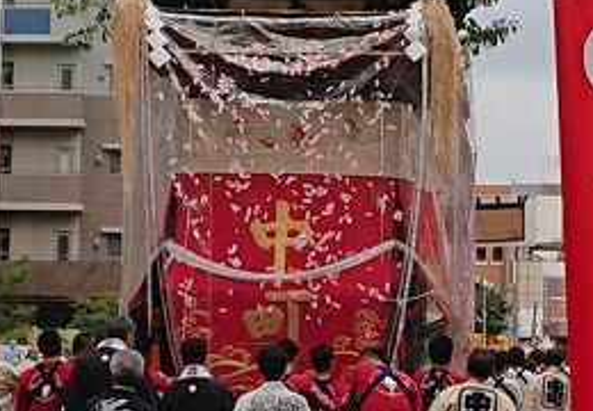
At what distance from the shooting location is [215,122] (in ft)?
55.5

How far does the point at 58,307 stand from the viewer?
2648 inches

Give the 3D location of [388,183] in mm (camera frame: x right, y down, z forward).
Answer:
(703, -165, 16741)

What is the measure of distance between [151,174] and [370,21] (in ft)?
6.81

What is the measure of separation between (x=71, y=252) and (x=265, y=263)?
54.0 metres

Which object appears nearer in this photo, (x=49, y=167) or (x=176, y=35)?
(x=176, y=35)

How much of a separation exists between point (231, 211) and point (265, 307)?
769 millimetres

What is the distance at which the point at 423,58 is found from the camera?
54.6ft

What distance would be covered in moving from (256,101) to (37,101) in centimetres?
5296

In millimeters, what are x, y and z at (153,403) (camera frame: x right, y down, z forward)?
(-983, 1360, 15138)

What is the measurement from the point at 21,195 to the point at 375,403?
178 feet

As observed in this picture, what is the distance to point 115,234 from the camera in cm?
7071

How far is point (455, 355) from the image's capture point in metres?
17.4

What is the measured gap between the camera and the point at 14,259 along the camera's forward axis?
2751 inches

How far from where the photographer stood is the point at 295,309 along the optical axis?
16670 millimetres

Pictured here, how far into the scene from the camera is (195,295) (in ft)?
54.5

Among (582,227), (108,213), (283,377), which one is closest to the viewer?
(582,227)

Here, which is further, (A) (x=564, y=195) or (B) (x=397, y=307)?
(B) (x=397, y=307)

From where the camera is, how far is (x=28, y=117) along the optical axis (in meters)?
69.0

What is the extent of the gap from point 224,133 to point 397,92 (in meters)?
1.38

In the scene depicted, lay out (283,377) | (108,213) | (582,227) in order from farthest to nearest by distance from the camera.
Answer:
(108,213) > (283,377) > (582,227)

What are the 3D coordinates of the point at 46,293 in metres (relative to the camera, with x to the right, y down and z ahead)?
(-7.77, 2.73, 68.31)

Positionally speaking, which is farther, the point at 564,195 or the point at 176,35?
the point at 176,35
